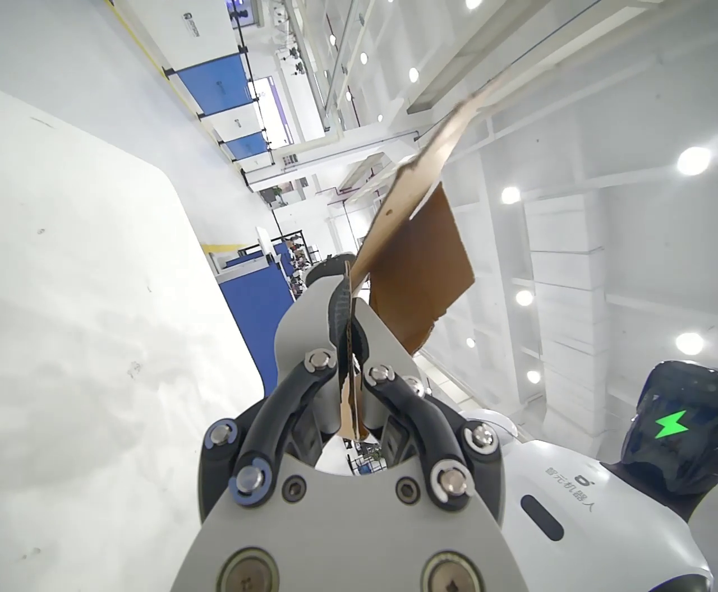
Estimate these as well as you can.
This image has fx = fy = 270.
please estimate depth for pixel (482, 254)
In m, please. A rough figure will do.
I'd estimate 9.04 m.

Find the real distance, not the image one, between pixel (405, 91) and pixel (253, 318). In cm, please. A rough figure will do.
They're about 950 cm apart.

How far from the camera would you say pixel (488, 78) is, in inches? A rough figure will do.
I'd estimate 246 in.

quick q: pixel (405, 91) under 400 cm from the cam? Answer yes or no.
No

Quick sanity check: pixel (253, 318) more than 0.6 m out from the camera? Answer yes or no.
Yes

